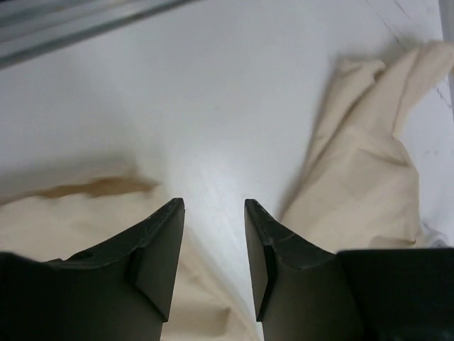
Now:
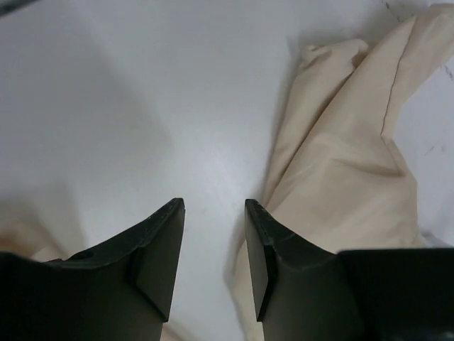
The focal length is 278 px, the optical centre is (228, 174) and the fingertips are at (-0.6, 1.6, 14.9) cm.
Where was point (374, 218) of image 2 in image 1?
[386, 199]
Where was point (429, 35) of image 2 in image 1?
[429, 60]
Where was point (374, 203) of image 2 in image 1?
[387, 186]
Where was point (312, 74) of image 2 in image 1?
[346, 82]
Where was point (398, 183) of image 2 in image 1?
[405, 171]
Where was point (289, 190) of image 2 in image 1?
[325, 168]
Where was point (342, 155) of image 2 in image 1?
[364, 146]
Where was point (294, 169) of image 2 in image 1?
[330, 152]
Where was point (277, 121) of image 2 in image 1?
[319, 115]
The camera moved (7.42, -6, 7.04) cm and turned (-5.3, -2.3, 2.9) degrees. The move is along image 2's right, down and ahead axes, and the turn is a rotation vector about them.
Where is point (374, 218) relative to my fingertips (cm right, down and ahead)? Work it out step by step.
Same point in image 1: (386, 199)
Lens distortion: small
With the camera's turn undone = (386, 199) rotated by (5.3, 2.3, -2.9) degrees = (401, 165)
Shift in y = 165 - 218 = -53 px
Pixels from centre = 165 - 174 = -9 px
Depth = (focal length * move down - pixels from centre * move ahead) / shift = (278 * (-6) - (-9) * 7.04) / (-53) = (-1668 - (-63.36)) / (-53) = -1604.64 / (-53) = 30.3 cm
Right of the camera = (x - centre x) * depth / focal length = (374 - 228) * 30.3 / 278 = 15.9 cm
Down from the camera = (y - centre y) * depth / focal length = (218 - 174) * 30.3 / 278 = 4.8 cm
From the fingertips = (right, down, depth) - fingertips = (15.9, 4.8, 30.3) - (-0.6, 1.6, 14.9) = (16.5, 3.2, 15.4) cm
Would the fingertips close on that exact spot? no
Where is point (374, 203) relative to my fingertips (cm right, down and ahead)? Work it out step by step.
Same point in image 1: (387, 186)
Lens distortion: small
With the camera's turn undone = (387, 186) rotated by (5.3, 2.3, -2.9) degrees = (402, 152)
Shift in y = 152 - 203 = -51 px
Pixels from centre = 152 - 174 = -22 px
Depth = (focal length * move down - pixels from centre * move ahead) / shift = (278 * (-6) - (-22) * 7.04) / (-51) = (-1668 - (-154.88)) / (-51) = -1513.12 / (-51) = 29.7 cm
Right of the camera = (x - centre x) * depth / focal length = (374 - 228) * 29.7 / 278 = 15.6 cm
Down from the camera = (y - centre y) * depth / focal length = (203 - 174) * 29.7 / 278 = 3.1 cm
From the fingertips = (right, down, depth) - fingertips = (15.6, 3.1, 29.7) - (-0.6, 1.6, 14.9) = (16.2, 1.5, 14.8) cm
Would the fingertips close on that exact spot? no
